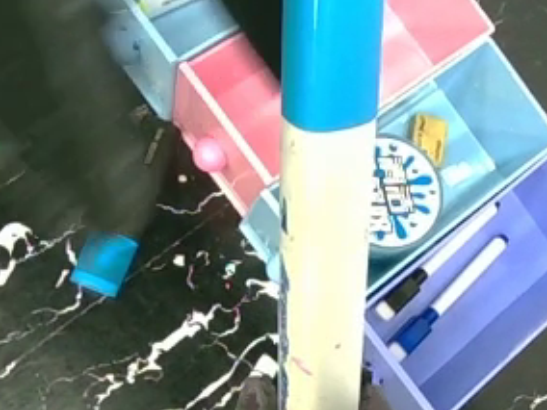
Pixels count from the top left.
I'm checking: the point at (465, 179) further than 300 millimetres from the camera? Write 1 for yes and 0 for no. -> 1
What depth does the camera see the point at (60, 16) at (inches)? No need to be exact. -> That's 3 inches.
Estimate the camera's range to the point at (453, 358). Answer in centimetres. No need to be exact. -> The camera is 45 centimetres from the point at (453, 358).
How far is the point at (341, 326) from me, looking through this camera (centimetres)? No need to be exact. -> Roughly 10 centimetres from the viewpoint.
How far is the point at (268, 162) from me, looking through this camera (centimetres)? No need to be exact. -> I'd say 46 centimetres.
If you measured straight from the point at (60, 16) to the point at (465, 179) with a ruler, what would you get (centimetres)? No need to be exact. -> My estimate is 43 centimetres.
